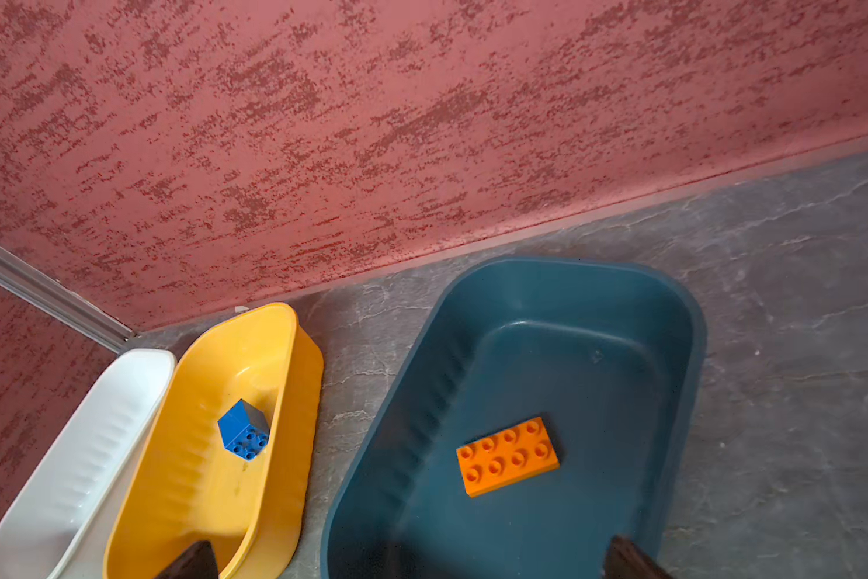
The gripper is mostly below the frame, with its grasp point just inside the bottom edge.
| the blue brick horizontal offset from tool tip | 5.7 inches left |
| the orange lego at pixel (509, 456) ahead of fingertips along the gripper's axis | 5.5 inches |
| required lateral move for the orange lego at pixel (509, 456) | right |
| the yellow tub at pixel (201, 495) forward offset from the gripper tips along the gripper's axis | 8.9 inches |
| end effector lateral offset to the yellow tub | 7.8 inches left |
